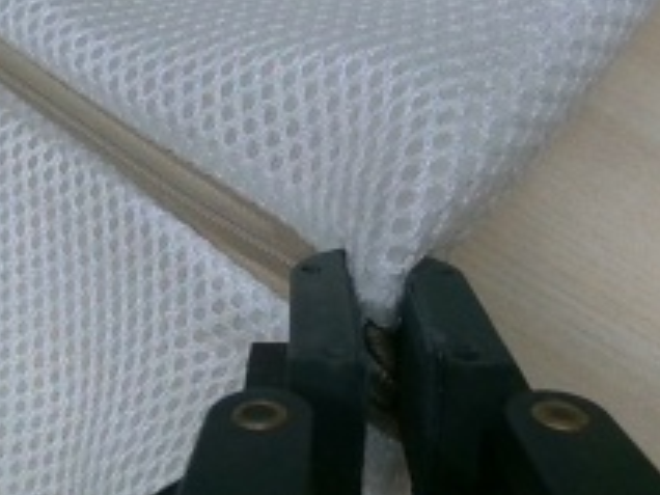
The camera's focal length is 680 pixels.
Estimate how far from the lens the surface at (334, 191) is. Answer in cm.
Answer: Around 11.0 centimetres.
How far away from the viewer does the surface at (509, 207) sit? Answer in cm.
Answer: Looks like 16.3 centimetres.
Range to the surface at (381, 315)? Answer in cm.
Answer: About 10.2 centimetres from the camera.
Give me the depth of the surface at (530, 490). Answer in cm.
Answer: Roughly 6.2 centimetres.
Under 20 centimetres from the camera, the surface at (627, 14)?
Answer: Yes
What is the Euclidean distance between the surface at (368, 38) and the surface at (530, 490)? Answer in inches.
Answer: My estimate is 3.3 inches.
